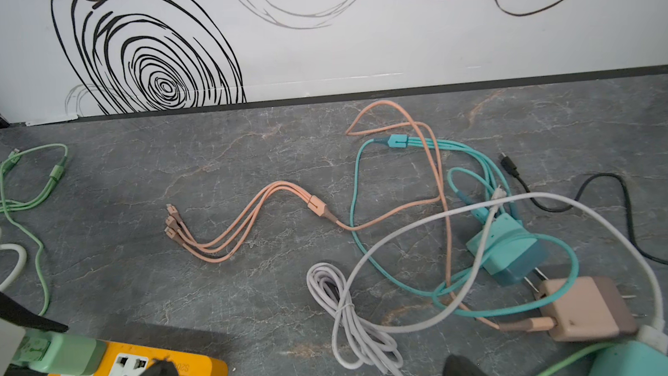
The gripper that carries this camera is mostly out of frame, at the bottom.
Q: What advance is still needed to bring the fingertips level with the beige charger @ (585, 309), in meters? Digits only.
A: 0.091
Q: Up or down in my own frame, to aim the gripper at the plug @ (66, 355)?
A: down
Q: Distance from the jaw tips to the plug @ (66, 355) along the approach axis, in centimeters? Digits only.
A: 9.2
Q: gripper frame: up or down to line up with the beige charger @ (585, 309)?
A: down
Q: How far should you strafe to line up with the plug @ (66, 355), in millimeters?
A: left 191
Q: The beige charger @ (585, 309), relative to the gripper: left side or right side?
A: right
